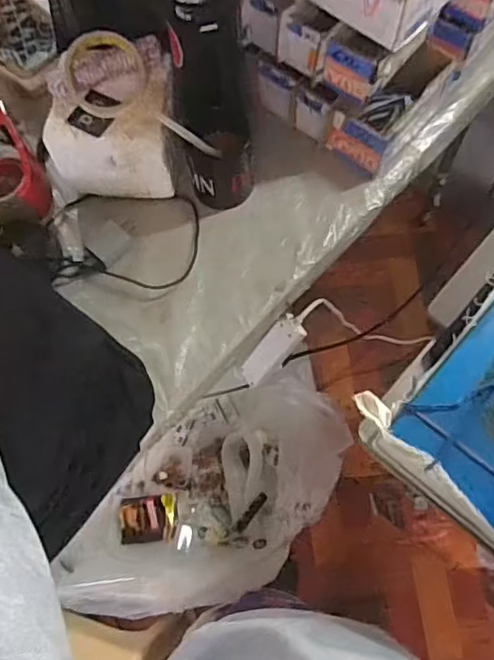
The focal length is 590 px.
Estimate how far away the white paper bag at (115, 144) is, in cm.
73.5
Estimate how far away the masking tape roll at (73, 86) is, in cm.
66.3
